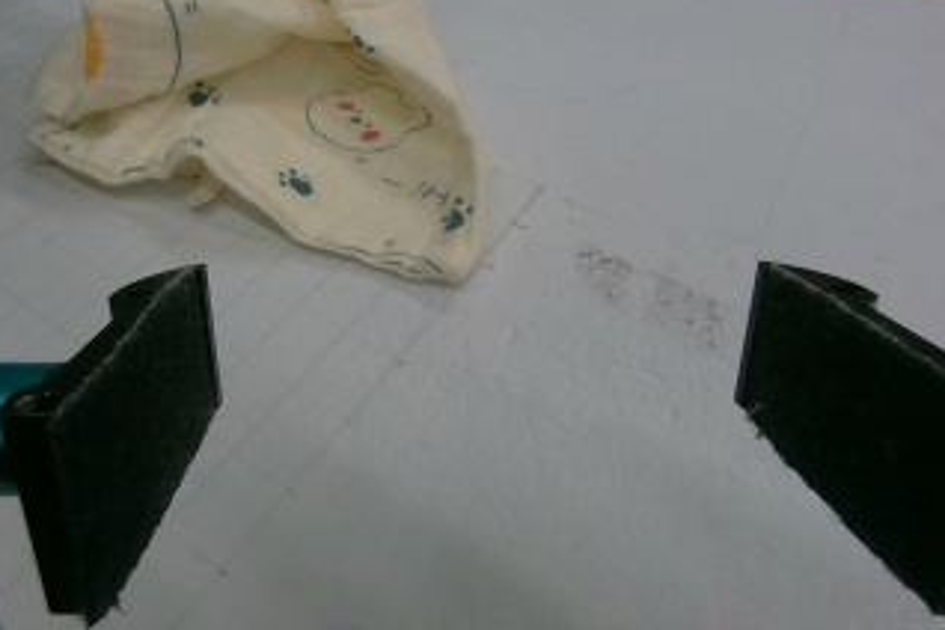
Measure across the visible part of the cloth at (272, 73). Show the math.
Real size ≈ 15.0 cm
Opposite edges: (85, 15), (471, 135)
Size in the image = √((471 − 85)² + (135 − 15)²) = 404 px
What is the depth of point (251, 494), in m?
0.162
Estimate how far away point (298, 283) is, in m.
0.213
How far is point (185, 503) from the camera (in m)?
0.161
